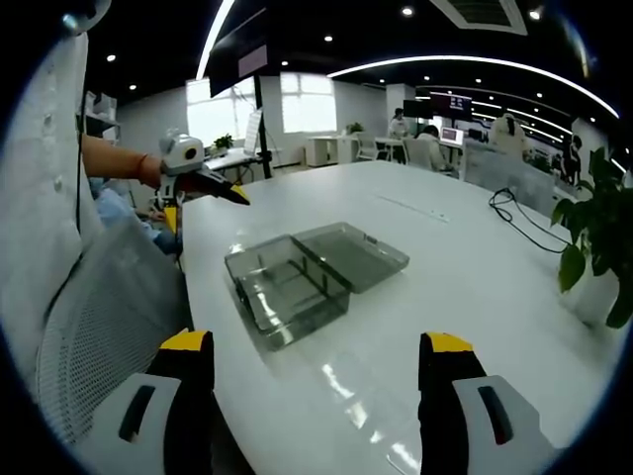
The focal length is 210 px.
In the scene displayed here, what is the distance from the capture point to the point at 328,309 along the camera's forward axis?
0.221 meters

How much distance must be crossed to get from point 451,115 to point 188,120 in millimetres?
4939

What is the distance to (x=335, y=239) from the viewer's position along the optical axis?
0.364 metres

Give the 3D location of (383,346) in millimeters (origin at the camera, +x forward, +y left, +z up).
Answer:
(204, -73, -117)

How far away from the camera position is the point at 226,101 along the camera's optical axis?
3640 mm

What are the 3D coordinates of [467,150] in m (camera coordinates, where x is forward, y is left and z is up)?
(1.267, -1.224, 0.744)

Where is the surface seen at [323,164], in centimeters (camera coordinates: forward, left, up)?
(479.4, -15.5, 185.4)

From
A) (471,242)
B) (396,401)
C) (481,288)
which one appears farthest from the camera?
(471,242)

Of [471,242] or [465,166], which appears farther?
[465,166]

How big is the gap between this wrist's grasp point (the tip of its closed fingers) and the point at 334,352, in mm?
99

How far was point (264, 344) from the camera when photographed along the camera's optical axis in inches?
8.47

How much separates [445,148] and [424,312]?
286.9cm

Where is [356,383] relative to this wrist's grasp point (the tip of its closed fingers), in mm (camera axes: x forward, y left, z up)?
(44, -35, -78)

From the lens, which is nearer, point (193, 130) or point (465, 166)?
point (465, 166)

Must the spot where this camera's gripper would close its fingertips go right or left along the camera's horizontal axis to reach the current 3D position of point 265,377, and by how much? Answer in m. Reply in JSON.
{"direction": "left", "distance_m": 0.058}

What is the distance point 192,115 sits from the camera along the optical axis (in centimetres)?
342.1

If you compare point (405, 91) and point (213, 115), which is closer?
point (213, 115)

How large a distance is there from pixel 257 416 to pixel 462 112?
297.4 cm

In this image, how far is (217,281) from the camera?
1.037ft

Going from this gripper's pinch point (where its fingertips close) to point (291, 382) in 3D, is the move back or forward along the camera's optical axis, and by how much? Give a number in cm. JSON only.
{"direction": "forward", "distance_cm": 4.9}

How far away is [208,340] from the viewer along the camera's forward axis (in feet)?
0.291

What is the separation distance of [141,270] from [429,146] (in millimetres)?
2254

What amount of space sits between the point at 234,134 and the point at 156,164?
185.61 inches

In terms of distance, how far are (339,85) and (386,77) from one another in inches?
53.84

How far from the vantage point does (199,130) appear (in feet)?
11.951

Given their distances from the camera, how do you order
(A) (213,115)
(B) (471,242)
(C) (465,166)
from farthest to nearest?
(A) (213,115)
(C) (465,166)
(B) (471,242)

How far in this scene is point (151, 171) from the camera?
28.9 cm
